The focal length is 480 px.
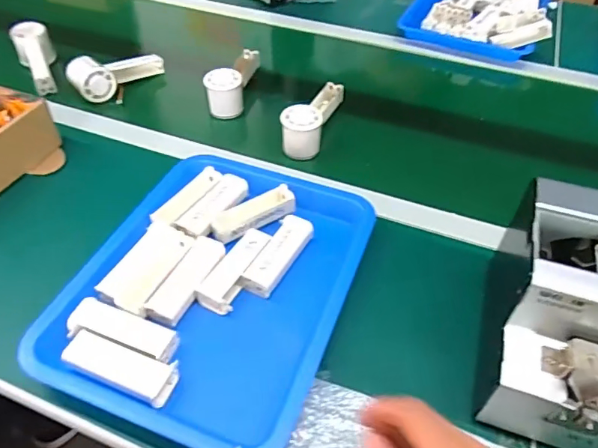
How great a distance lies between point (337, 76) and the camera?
146.0 centimetres

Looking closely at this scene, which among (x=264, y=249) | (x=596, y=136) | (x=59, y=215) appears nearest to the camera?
(x=264, y=249)

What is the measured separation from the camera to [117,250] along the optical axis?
52.7 cm

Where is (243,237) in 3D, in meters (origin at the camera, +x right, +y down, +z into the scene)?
(-0.064, 0.015, 0.549)

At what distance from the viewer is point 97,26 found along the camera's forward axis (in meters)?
1.306

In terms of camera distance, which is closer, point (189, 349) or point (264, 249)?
point (189, 349)

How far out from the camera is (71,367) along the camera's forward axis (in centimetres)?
43.9

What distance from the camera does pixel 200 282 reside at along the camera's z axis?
50.4 cm

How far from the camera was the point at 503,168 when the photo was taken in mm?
835

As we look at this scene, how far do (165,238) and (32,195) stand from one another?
24.9 centimetres

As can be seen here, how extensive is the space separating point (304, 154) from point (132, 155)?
0.834 ft

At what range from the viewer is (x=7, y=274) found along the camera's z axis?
62.8cm

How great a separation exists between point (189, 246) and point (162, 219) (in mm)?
55

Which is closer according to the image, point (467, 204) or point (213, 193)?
point (213, 193)

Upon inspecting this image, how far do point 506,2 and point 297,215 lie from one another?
73.3cm

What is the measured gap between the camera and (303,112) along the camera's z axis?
68.0 centimetres

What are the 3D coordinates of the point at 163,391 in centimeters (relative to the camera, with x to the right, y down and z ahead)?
(-12.2, 15.2, 43.5)

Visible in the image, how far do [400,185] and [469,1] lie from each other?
1.589 ft

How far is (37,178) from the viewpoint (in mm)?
662

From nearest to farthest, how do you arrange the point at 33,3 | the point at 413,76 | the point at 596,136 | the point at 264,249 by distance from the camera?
the point at 264,249 < the point at 596,136 < the point at 413,76 < the point at 33,3

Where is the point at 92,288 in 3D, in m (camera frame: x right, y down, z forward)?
(-0.211, 0.066, 0.490)

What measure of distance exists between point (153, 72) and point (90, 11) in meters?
0.566
